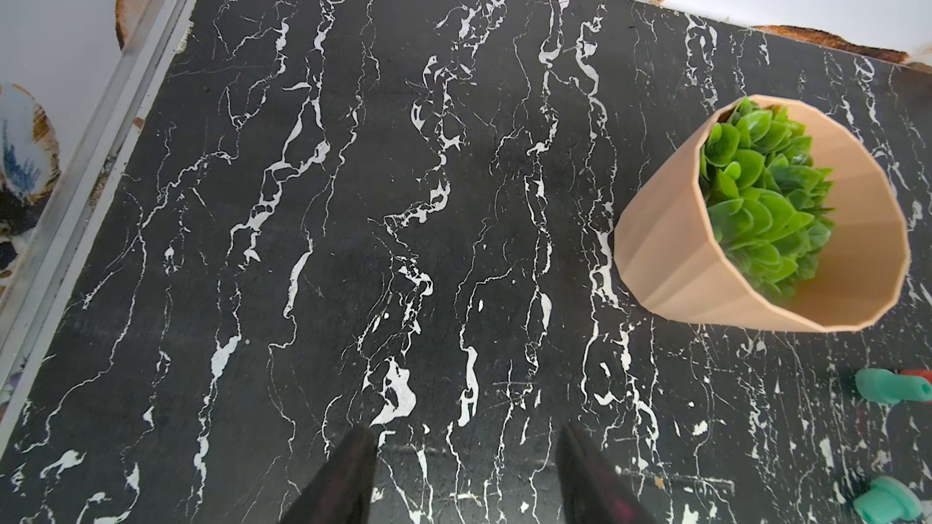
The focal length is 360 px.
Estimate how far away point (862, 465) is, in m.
0.292
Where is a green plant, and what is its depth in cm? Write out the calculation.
Position in the image: (764, 188)
Edge pixels: (722, 122), (816, 271)
Size in pixels = √((816 − 722)² + (271 − 122)²) = 176 px
True size ≈ 10.4 cm
Depth = focal length × true size ÷ size in pixels = 360 × 10.4 ÷ 176 = 21.3 cm
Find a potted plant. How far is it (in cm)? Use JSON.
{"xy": [699, 278], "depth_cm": 20.9}
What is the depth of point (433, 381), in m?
0.265
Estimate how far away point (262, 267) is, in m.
0.270
